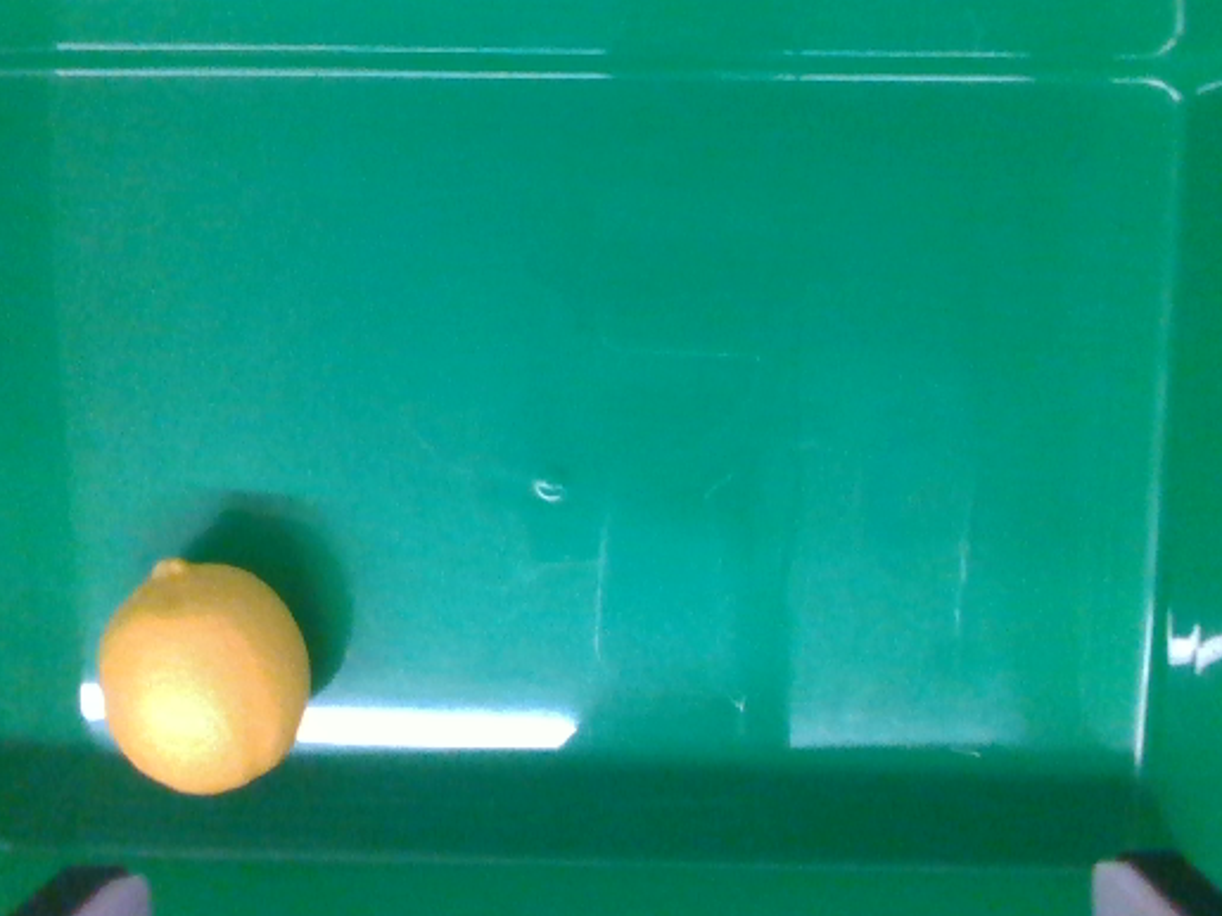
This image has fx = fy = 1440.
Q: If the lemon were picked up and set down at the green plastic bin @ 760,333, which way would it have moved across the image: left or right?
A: Right.
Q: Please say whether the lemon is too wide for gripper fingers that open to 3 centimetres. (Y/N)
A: Y.
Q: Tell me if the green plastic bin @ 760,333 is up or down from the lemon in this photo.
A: Up.
